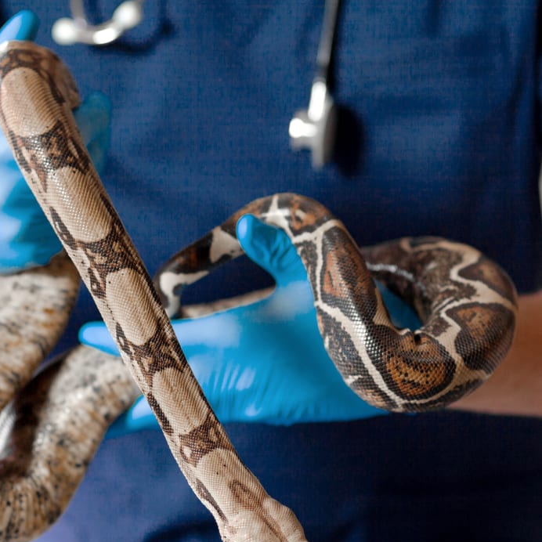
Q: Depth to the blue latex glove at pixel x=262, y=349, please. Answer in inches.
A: roughly 25.9 in
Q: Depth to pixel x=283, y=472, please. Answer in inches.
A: roughly 28.7 in
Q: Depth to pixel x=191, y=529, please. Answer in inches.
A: roughly 29.1 in
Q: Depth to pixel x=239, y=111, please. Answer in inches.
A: roughly 29.7 in
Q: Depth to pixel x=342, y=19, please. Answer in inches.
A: roughly 28.8 in
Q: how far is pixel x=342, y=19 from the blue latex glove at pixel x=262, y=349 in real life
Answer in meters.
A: roughly 0.225 m
